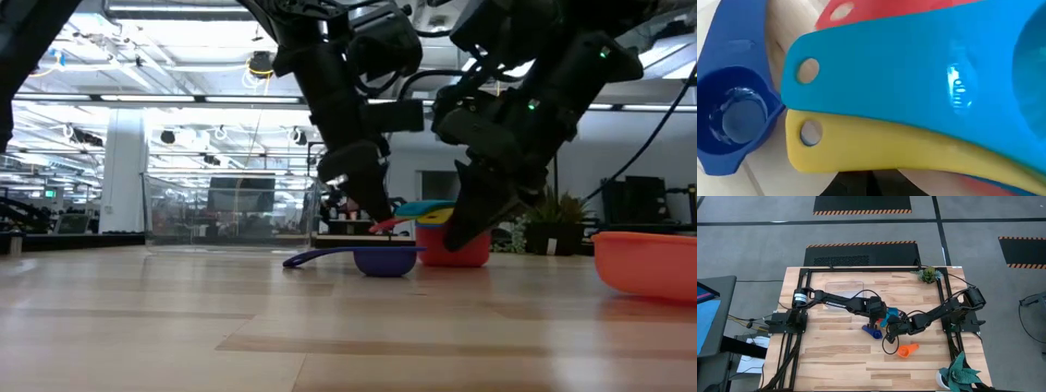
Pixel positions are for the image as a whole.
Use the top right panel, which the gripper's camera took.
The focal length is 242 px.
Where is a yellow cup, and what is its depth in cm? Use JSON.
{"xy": [894, 152], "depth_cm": 7.7}
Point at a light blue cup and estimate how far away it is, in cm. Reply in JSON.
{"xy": [946, 73], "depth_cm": 6.9}
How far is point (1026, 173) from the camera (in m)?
0.064
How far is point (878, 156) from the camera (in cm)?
7.9
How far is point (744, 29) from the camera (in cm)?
14.0
